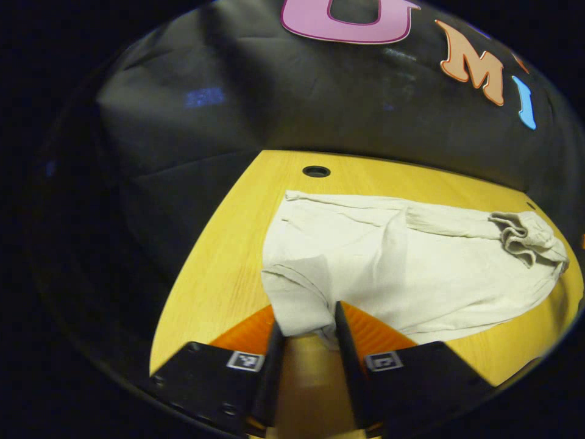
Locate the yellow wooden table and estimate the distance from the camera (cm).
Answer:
(217, 268), 18.5 cm

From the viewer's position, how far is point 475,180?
16.69 inches

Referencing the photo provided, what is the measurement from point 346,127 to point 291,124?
0.429 feet

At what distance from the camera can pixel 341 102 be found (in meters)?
0.36

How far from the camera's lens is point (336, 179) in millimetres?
355

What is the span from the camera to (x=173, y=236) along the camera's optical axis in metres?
0.59

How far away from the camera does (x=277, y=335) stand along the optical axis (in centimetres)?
9.1

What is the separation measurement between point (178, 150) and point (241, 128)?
6.80 inches

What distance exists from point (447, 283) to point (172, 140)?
1.933 ft

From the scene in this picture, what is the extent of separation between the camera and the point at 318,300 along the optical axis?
5.01 inches

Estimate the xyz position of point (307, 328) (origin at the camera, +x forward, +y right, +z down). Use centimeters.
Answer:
(10.6, 0.8, 7.9)

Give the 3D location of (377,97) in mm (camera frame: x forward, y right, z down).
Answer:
(332, 183, -321)

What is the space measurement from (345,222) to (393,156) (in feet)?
1.21

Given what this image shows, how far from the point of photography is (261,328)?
0.09m

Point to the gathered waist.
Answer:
(524,238)

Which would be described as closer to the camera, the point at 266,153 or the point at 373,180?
the point at 373,180

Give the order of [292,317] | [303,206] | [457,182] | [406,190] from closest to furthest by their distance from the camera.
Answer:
[292,317], [303,206], [406,190], [457,182]

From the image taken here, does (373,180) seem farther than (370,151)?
No

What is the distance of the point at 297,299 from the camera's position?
12.4 cm
